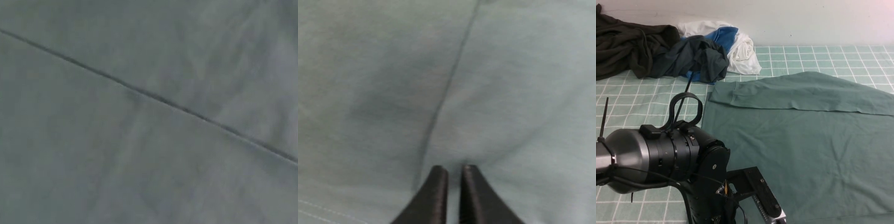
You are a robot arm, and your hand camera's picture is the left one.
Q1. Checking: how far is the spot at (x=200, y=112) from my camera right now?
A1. Approximately 310 mm.

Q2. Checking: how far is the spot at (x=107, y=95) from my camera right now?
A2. Approximately 314 mm.

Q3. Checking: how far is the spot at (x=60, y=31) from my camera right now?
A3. Approximately 323 mm.

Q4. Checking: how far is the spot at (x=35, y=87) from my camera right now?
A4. Approximately 317 mm.

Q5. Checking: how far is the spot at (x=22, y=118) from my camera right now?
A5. Approximately 314 mm.

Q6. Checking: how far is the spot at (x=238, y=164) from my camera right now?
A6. Approximately 304 mm.

